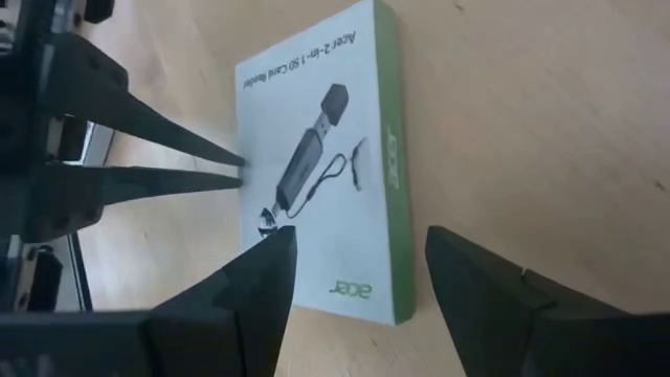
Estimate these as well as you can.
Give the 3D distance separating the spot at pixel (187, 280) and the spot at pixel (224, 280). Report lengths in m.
0.182 m
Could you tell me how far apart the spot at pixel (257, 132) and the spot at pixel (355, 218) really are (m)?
0.068 m
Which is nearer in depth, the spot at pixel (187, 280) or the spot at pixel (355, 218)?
The spot at pixel (355, 218)
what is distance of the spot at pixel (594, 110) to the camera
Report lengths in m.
0.097 m
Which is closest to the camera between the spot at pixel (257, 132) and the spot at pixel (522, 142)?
The spot at pixel (522, 142)
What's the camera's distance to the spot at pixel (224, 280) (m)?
0.068 m
